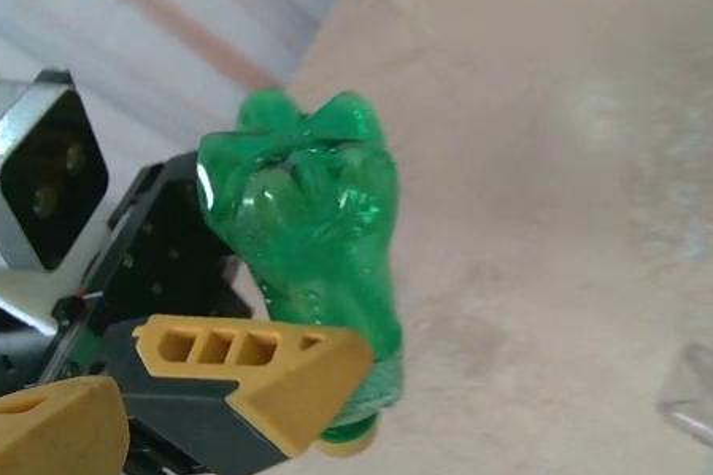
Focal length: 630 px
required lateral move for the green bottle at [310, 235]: Left.
